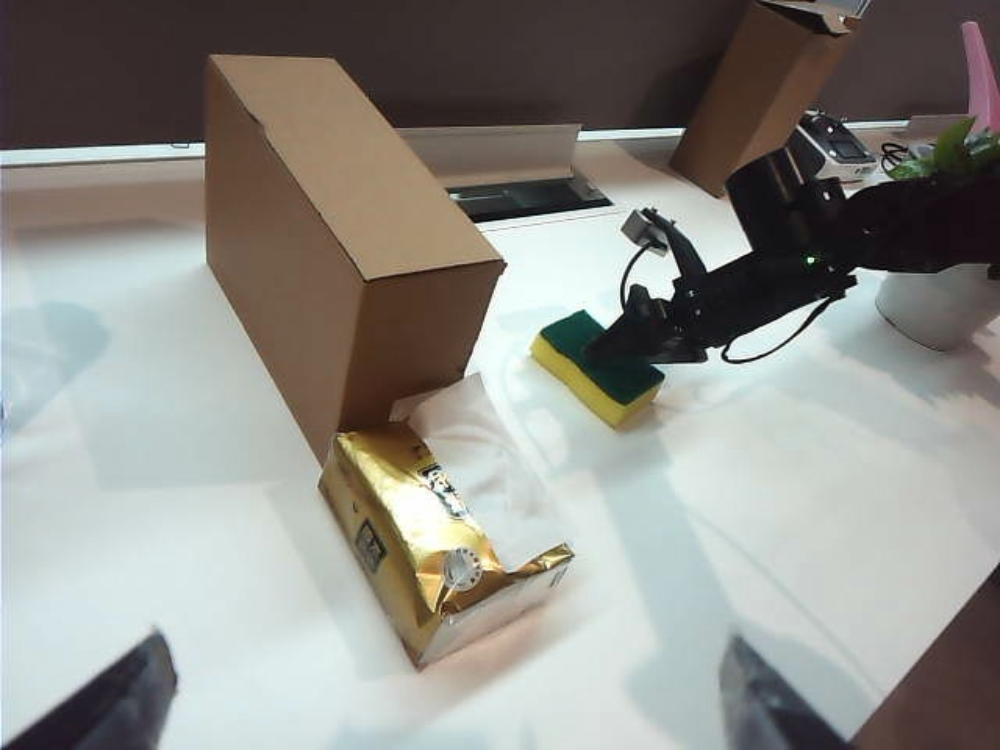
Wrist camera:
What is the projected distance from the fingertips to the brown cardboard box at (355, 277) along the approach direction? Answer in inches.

Around 11.0 inches.

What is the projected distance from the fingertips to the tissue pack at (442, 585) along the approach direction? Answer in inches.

Around 8.5 inches.

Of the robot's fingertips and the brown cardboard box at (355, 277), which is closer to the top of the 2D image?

The brown cardboard box at (355, 277).

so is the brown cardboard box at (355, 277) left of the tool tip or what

Yes.

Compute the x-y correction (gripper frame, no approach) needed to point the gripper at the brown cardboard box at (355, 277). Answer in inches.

3.0 inches to the left and 2.1 inches down.

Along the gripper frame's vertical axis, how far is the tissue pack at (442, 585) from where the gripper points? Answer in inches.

8.1 inches down.

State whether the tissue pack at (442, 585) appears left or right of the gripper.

Left.

